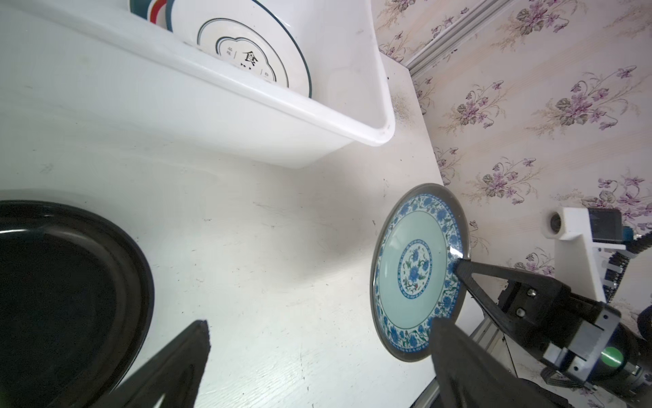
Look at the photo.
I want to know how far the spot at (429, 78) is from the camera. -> About 75.0 cm.
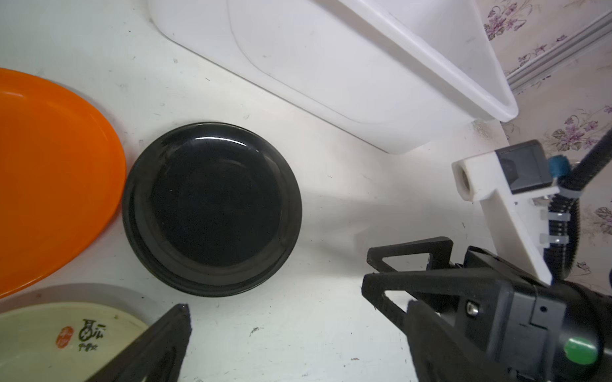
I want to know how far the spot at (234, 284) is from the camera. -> About 18.1 cm.
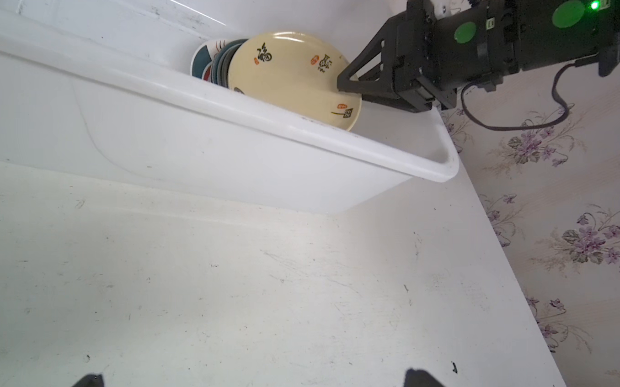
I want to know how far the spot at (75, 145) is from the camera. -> About 19.6 cm.
